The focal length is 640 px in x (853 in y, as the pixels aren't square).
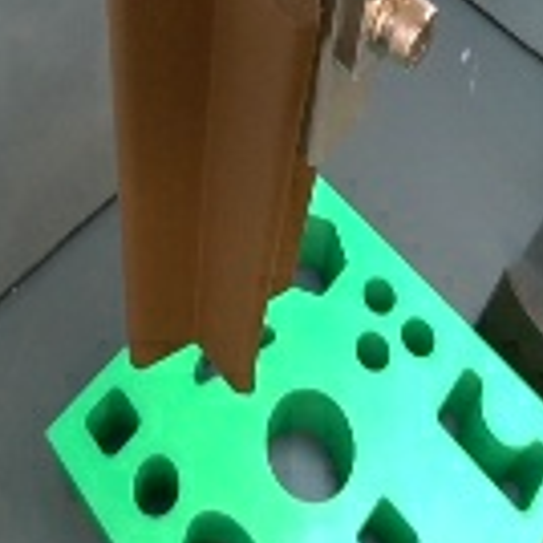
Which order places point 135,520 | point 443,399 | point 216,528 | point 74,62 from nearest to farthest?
point 135,520 → point 216,528 → point 443,399 → point 74,62

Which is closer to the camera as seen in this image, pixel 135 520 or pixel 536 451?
pixel 135 520

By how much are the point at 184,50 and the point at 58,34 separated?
1.251 ft

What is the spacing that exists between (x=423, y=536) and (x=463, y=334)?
0.10 meters

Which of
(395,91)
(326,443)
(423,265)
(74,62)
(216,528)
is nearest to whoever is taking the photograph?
(216,528)

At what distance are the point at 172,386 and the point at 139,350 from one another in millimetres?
229

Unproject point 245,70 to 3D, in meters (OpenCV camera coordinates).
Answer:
(-0.005, -0.028, 0.117)

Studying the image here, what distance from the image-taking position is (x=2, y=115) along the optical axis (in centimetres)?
43.8

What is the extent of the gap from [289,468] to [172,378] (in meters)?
0.09

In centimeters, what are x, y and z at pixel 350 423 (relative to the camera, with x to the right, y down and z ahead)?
(4.6, 6.8, 39.5)

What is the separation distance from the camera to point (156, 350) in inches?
6.73

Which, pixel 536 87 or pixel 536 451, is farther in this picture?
pixel 536 87

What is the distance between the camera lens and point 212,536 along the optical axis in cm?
39.1

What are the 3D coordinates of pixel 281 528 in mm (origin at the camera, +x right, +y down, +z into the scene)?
(5, 106, 366)

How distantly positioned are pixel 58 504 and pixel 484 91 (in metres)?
0.45

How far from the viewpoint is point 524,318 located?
42.9cm

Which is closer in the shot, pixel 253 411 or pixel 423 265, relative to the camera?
pixel 253 411

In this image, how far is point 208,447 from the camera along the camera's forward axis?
380mm

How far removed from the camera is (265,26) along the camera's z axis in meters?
0.11

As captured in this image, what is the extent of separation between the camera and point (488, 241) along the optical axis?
52.3 centimetres

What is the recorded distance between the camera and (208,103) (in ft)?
0.42

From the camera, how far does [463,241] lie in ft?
1.71

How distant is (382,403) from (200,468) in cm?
11.5
